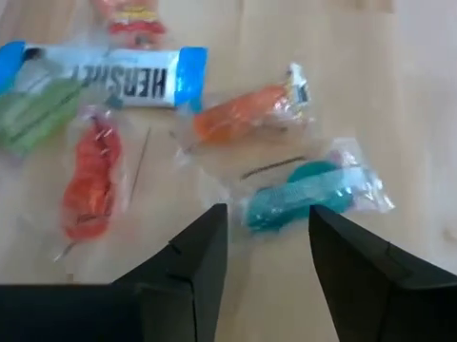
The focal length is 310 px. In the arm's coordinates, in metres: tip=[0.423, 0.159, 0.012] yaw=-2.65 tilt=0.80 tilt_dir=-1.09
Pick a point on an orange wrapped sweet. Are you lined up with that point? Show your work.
Orange wrapped sweet: pixel (248, 111)
Going straight down, the gripper lands at: (275, 226)
Offset right in the picture: about -0.010 m
Offset up in the picture: about 0.046 m
Picture right, in the arm's axes = (cos(yaw), sin(yaw)) = (cos(-2.65), sin(-2.65)) = (-0.882, -0.472)
Picture up, in the arm's axes = (-sin(yaw), cos(yaw)) = (0.472, -0.882)
Move = offset right * picture right + offset up * picture up = -0.010 * (-0.882, -0.472) + 0.046 * (0.472, -0.882) = (0.031, -0.036) m
Goal = tip + move = (0.423, 0.159) + (0.031, -0.036) = (0.454, 0.123) m
Distance to move = sqrt(0.031^2 + (-0.036)^2) = 0.048 m
Lined up (within 0.02 m)? 0.048 >= 0.02, so no
